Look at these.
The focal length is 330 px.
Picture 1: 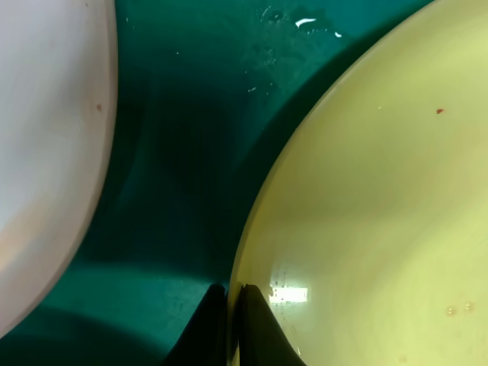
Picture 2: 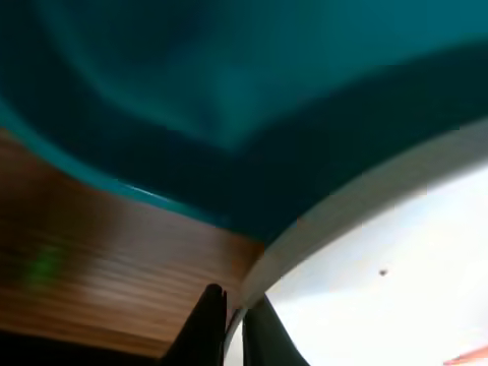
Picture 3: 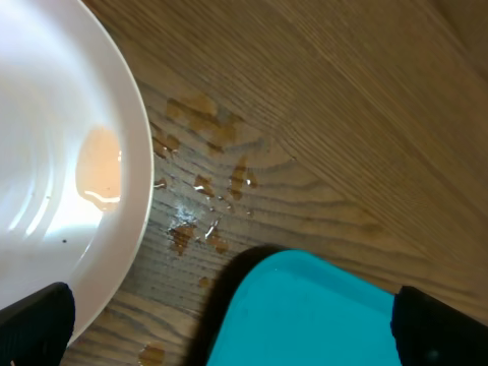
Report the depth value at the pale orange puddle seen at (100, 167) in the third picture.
It's 161 millimetres away.

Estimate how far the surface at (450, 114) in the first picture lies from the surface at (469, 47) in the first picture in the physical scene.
Somewhere around 17 millimetres.

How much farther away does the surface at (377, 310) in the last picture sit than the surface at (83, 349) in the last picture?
Around 120 millimetres, I think.

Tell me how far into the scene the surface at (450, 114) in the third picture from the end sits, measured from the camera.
Somewhere near 93 millimetres.

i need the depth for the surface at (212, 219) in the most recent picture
Roughly 202 millimetres.

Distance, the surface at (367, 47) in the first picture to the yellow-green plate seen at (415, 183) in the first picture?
About 41 millimetres apart.

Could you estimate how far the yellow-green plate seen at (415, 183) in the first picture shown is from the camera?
98 millimetres, roughly.

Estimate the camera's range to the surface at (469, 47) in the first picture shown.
Approximately 88 millimetres.

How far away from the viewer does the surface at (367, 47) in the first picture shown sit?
Somewhere near 86 millimetres.

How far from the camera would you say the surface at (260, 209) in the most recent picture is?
Depth: 222 millimetres.

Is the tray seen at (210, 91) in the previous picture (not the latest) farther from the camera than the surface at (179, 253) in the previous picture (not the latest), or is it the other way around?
It's the surface at (179, 253) in the previous picture (not the latest).

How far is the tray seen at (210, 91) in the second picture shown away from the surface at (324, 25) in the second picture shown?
About 30 millimetres, straight-line.

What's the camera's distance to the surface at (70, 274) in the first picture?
Its depth is about 99 millimetres.

